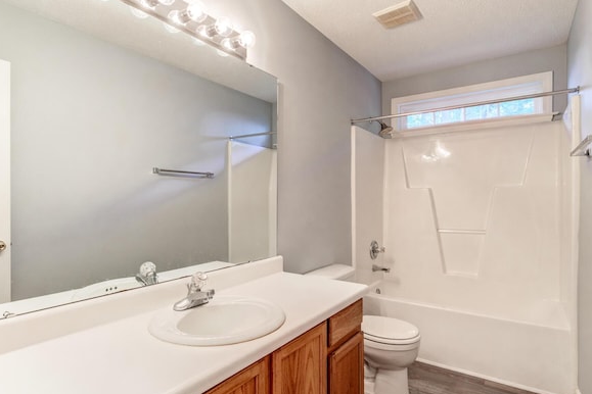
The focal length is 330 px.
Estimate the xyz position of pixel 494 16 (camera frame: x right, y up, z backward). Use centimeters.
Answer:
(130, 119, -218)

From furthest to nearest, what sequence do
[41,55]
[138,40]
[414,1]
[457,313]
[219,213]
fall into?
[457,313] → [414,1] → [219,213] → [138,40] → [41,55]

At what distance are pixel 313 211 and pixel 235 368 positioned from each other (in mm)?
1464

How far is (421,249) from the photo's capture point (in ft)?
10.1

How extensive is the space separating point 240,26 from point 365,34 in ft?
3.56

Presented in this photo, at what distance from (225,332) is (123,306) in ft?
1.22

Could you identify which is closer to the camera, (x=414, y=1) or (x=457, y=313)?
(x=414, y=1)

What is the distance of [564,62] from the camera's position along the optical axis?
8.50 ft

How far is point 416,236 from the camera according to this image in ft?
10.2

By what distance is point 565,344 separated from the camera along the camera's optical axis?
206 cm

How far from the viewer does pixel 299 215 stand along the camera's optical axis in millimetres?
2102

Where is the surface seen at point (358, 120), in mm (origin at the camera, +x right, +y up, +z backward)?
(510, 626, -2712)

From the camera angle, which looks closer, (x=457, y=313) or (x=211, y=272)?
(x=211, y=272)

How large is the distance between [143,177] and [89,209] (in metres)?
0.24

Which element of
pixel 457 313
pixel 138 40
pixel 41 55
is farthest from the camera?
pixel 457 313

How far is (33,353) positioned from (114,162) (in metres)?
0.62

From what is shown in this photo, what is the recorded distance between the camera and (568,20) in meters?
2.23

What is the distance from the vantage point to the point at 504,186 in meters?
2.82

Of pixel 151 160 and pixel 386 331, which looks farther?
pixel 386 331

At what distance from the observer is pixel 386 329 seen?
2130mm

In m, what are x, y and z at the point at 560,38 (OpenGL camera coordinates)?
(1.97, 1.18, -2.48)

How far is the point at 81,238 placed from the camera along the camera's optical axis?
1070mm

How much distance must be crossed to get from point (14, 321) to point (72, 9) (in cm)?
97
